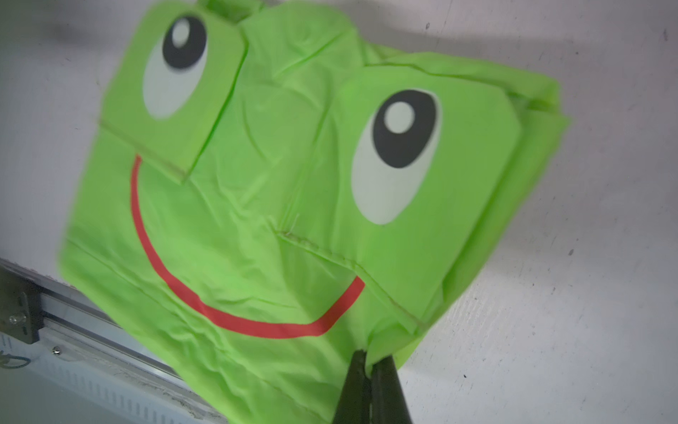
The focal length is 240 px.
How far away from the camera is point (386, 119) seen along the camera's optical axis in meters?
0.128

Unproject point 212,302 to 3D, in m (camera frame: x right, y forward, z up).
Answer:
(-0.083, 0.159, -0.056)

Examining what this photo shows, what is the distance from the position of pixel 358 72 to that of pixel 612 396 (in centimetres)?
25.2

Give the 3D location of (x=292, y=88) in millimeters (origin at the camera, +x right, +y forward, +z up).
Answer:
(-26, 141, 66)

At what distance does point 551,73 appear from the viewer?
126 millimetres

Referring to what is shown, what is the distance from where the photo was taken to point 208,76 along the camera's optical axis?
137mm

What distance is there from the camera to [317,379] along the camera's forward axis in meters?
0.129

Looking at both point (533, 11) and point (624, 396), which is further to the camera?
point (624, 396)

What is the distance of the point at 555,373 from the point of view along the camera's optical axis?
0.155 meters

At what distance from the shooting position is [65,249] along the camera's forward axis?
0.210m

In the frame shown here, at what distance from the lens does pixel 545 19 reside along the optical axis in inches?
4.82

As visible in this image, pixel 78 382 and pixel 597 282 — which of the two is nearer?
pixel 597 282

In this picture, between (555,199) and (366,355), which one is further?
(555,199)

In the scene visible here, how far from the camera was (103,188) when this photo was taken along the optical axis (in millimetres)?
196

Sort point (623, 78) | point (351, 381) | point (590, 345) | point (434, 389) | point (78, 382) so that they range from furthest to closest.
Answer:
point (78, 382) > point (434, 389) > point (590, 345) > point (623, 78) > point (351, 381)

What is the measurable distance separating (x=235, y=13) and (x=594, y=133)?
21.7cm

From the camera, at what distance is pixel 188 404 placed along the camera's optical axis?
0.211 m

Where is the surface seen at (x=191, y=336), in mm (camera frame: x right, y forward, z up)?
(-106, 174, -84)

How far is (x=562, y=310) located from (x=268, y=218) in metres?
0.192

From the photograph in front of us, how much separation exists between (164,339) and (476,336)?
0.755ft

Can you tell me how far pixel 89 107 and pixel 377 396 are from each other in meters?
0.273

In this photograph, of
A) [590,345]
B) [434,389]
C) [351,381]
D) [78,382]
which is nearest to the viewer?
[351,381]

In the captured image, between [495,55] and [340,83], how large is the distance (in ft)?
0.278
